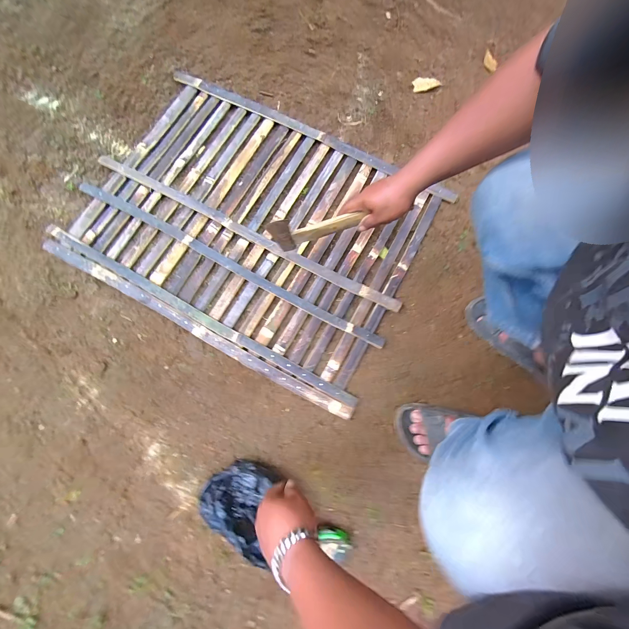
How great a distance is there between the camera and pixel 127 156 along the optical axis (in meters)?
0.797

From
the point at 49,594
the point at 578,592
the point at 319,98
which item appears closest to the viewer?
the point at 578,592

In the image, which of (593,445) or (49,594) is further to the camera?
(49,594)

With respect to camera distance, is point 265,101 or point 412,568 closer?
point 412,568

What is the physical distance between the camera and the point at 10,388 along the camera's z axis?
25.41 inches

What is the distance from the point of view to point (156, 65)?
2.853 feet

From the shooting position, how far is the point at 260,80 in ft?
2.734

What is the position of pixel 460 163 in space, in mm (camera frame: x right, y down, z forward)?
(208, -214, 382)

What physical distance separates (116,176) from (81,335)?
445 millimetres

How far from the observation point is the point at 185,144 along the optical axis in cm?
78.5

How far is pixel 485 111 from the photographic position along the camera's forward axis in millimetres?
323

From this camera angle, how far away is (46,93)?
33.93 inches

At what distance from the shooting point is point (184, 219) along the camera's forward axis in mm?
719

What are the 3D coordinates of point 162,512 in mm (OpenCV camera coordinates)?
(-331, 432, 586)

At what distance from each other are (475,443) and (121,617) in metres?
0.781

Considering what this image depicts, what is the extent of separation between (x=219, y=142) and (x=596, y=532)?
3.277ft

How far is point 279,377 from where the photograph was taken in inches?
24.54

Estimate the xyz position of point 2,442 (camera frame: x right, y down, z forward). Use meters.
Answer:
(-0.717, 0.295, 0.618)

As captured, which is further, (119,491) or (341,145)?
(341,145)

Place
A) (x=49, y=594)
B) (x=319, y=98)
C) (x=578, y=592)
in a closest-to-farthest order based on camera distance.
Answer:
(x=578, y=592) → (x=49, y=594) → (x=319, y=98)

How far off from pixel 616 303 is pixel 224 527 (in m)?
0.641

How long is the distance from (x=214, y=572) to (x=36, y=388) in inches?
23.30

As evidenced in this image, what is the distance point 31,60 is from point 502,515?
1.609 metres
